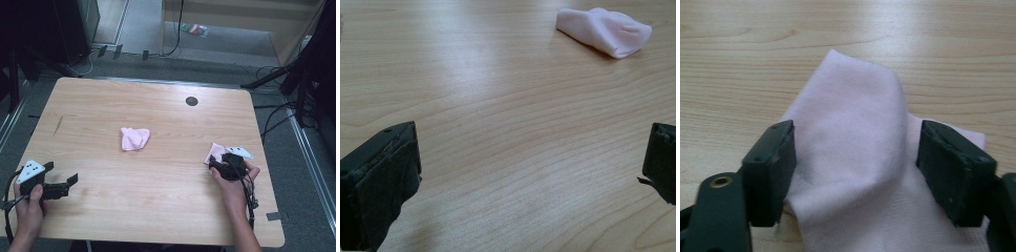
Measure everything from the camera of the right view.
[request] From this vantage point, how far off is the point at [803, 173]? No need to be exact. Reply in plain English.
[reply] The depth of the point at [803, 173] is 9 centimetres.
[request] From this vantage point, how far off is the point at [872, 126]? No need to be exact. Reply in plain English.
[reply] The depth of the point at [872, 126] is 9 centimetres.
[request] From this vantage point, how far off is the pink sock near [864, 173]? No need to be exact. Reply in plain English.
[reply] The depth of the pink sock near [864, 173] is 8 centimetres.
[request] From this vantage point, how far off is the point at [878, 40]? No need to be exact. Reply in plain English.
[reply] The depth of the point at [878, 40] is 16 centimetres.
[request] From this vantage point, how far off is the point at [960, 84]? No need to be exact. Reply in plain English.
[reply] The depth of the point at [960, 84] is 14 centimetres.
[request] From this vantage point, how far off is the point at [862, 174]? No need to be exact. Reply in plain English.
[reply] The depth of the point at [862, 174] is 8 centimetres.
